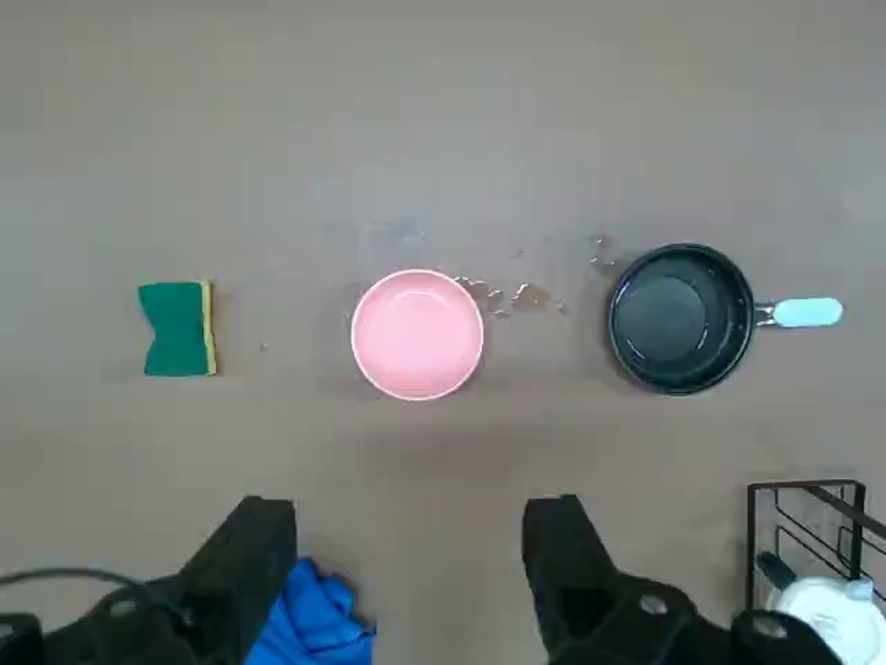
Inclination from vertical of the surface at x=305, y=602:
78°
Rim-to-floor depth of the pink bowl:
30 mm
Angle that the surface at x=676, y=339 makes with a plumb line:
89°
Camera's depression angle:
84°
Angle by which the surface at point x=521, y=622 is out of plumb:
90°
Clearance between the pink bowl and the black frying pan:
138 mm
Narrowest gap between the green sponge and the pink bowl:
160 mm
